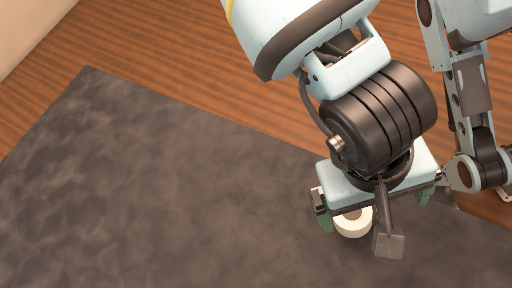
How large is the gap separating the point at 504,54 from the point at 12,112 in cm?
233.0

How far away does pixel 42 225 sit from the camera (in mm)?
762

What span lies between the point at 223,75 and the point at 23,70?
1.23m

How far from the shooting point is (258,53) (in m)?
0.30

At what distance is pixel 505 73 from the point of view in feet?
4.99

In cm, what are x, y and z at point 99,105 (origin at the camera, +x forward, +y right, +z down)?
(89.0, -35.3, -8.7)

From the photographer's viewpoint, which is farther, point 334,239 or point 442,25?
point 442,25

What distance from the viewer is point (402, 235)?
13.05 inches

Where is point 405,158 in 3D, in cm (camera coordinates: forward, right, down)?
(36.4, 13.8, 1.3)

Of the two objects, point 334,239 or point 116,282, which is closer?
point 334,239

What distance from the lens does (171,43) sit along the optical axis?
6.748 ft

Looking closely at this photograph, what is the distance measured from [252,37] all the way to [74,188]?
63.5 cm

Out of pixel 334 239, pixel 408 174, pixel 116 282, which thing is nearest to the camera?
pixel 408 174

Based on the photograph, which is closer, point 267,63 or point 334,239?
point 267,63

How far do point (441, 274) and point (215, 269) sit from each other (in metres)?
0.34

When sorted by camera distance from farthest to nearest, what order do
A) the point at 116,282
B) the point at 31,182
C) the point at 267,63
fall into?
the point at 31,182 > the point at 116,282 > the point at 267,63

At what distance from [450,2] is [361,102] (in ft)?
1.80

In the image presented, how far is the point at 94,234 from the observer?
28.52 inches

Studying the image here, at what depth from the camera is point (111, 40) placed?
2.19 metres

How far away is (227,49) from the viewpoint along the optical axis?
1.94m

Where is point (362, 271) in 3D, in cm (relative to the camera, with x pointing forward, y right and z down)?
(58.5, 15.8, 18.9)

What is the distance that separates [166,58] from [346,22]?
183.5cm

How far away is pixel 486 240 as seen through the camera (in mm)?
567
